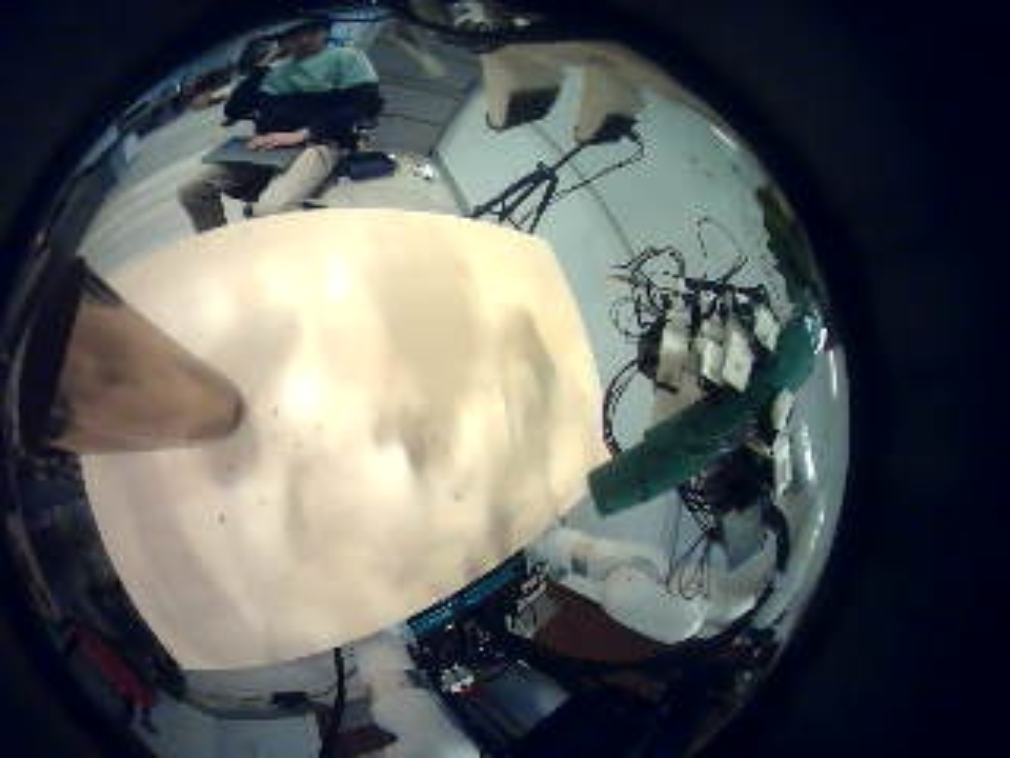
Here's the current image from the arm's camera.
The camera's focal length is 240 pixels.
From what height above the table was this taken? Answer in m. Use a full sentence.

The camera is 0.345m above the table.

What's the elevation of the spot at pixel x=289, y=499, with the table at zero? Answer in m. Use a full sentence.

The spot at pixel x=289, y=499 is 0.000m above the table.

